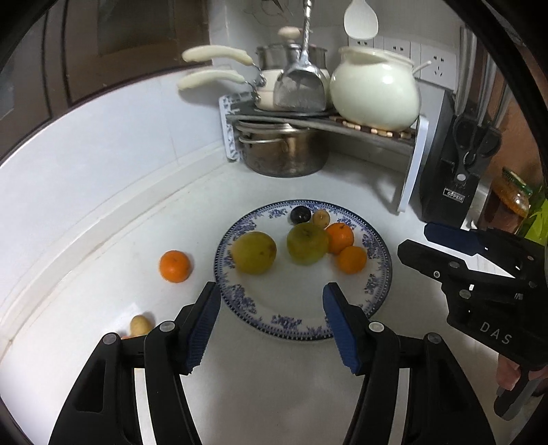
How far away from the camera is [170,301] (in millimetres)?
220

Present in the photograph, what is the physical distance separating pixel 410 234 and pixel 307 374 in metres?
0.254

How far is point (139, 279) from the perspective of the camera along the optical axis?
242mm

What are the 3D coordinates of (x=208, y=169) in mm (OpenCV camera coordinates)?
(-144, -141, 445)

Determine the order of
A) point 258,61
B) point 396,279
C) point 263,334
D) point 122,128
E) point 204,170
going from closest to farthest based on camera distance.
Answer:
1. point 263,334
2. point 396,279
3. point 122,128
4. point 258,61
5. point 204,170

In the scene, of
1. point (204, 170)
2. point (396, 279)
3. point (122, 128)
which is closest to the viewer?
point (396, 279)

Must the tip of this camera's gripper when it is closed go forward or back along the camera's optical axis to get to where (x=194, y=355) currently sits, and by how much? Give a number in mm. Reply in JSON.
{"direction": "back", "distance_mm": 68}

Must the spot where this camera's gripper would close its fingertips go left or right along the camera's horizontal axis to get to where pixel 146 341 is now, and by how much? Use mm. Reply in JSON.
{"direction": "left", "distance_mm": 45}

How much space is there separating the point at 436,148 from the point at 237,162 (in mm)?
431

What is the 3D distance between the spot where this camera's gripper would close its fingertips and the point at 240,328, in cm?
9.6

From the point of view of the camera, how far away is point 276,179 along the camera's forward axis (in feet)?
1.353

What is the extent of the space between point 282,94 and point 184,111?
0.654 feet

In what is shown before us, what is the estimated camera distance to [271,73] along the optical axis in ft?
0.989

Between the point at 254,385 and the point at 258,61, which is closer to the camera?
the point at 254,385

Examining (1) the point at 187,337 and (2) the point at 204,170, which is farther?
(2) the point at 204,170

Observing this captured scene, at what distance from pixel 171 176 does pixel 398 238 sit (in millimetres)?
422

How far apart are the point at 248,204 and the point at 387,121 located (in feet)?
0.857

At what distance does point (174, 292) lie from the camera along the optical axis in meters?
0.229

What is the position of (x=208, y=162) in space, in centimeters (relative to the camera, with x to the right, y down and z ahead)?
(-14.3, -15.7, 43.9)

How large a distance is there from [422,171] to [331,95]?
274 millimetres

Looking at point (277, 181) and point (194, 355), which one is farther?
point (277, 181)

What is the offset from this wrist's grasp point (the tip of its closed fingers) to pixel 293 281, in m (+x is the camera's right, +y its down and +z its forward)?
(0.024, 0.022, 0.102)

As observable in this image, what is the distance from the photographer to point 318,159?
412mm

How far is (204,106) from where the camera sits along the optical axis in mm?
379

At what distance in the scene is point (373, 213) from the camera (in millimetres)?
320

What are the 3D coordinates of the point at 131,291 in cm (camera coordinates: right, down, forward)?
(-18.8, 8.0, 22.8)

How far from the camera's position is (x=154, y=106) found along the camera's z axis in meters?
0.292
